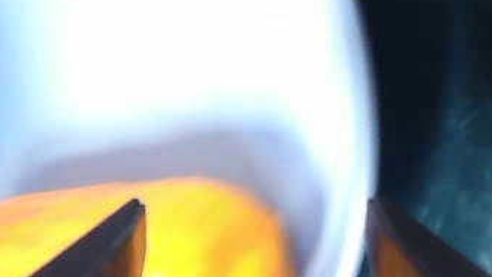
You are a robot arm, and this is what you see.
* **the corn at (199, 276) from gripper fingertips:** 4 cm
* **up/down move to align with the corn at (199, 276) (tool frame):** down 3 cm
